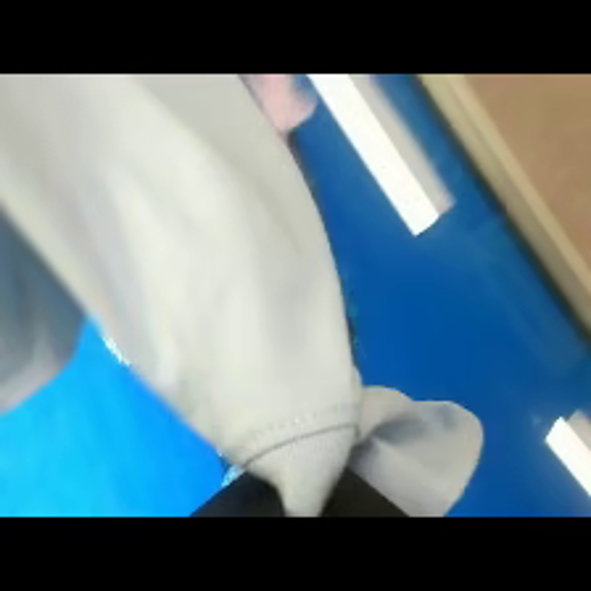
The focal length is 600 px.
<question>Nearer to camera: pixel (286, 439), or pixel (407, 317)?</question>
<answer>Pixel (286, 439)</answer>
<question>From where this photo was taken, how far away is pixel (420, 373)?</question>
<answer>About 26.6 in</answer>
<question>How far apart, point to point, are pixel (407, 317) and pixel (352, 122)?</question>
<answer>About 8.8 in</answer>
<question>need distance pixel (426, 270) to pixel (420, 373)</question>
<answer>About 4.5 in</answer>
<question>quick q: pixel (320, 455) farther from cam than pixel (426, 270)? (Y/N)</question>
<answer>N</answer>
